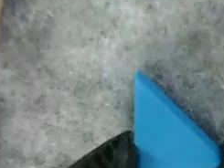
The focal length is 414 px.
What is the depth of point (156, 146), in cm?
11.1
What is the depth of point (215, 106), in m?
0.115
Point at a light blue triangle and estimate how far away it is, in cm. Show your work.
Pixel: (167, 138)
Endpoints: (137, 149), (219, 147)
Apparent size = sqrt((219 - 137)^2 + (149 - 147)^2) = 82 px
True size: about 2.2 cm
Distance = focal length * true size / apparent size = 414 * 2.2 / 82 = 11.1 cm
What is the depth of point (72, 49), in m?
0.110
